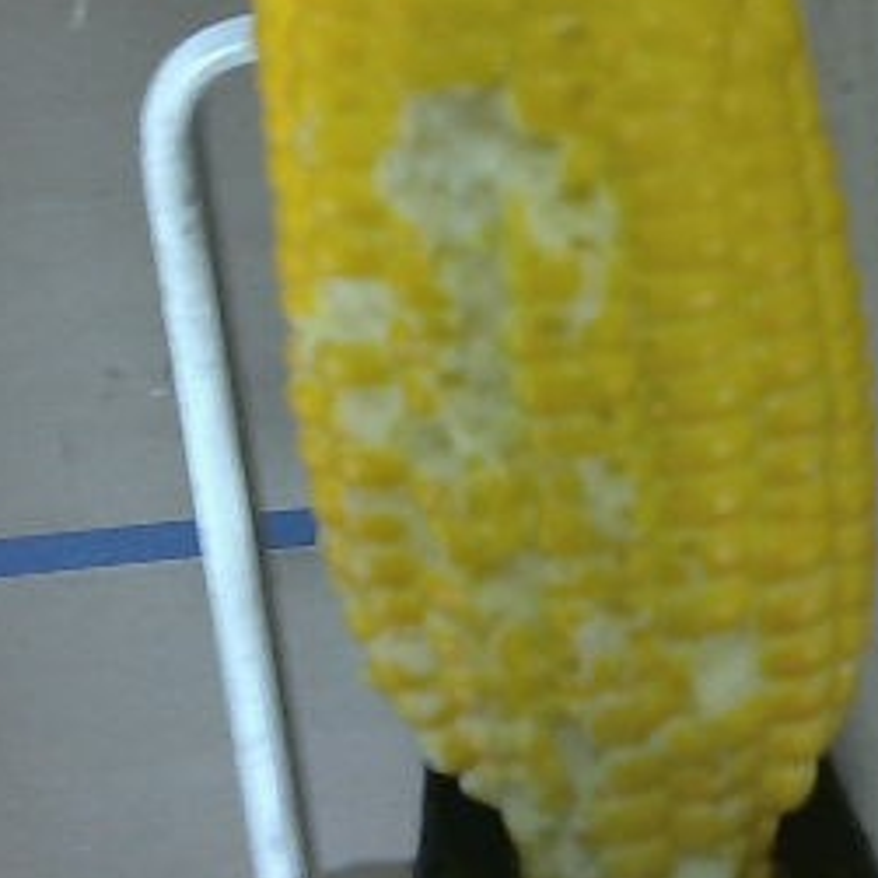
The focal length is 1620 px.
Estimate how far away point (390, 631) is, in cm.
12.5
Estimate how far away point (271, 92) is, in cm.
12.3
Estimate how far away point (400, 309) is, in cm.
11.8
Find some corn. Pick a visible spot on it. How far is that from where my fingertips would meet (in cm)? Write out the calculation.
Where the fingertips would meet: at (617, 794), depth ≈ 16.0 cm
Corn: at (578, 372), depth ≈ 11.6 cm
Forward = object depth - fingertip depth = 11.6 - 16.0 = -4.4 cm
Right of the fingertips ≈ -0.6 cm
Down from the fingertips ≈ -4.6 cm
Total distance = √(forward² + right² + down²) = √((-4.4)² + (-0.6)² + (-4.6)²) = 6.4 cm
